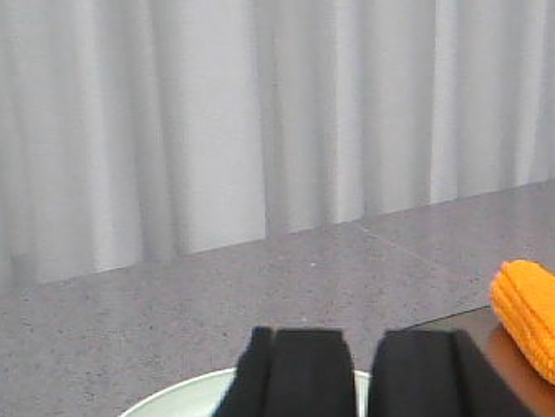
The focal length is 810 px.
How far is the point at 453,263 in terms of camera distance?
0.775 metres

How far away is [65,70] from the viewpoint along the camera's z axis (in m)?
0.763

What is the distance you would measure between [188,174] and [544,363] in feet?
1.551

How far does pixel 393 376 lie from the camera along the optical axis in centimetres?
10.3

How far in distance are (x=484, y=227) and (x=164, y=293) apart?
0.357 m

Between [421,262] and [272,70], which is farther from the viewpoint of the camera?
[272,70]

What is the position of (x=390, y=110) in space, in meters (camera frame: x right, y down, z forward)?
(0.129, -0.113, 0.922)

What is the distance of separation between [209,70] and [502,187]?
0.432m

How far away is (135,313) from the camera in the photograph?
0.710 metres

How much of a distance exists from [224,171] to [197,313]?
0.625 ft

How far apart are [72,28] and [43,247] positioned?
0.213 m

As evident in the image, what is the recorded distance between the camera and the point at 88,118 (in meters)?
0.769

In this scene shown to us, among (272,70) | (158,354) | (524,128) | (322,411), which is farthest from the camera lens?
(524,128)

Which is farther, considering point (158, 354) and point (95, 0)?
point (95, 0)

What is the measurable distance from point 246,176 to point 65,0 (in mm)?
240

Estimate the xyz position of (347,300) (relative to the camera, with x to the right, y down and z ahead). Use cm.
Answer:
(6.1, 8.0, 70.8)

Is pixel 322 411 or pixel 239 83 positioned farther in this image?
pixel 239 83

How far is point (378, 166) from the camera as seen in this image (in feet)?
3.069

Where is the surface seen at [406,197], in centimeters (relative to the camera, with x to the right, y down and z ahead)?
(15.4, -1.3, 96.2)

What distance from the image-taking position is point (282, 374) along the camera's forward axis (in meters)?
0.102

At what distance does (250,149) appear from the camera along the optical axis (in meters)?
0.844

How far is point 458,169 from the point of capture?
3.236 feet

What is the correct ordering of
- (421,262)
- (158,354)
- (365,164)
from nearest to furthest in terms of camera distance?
(158,354)
(421,262)
(365,164)
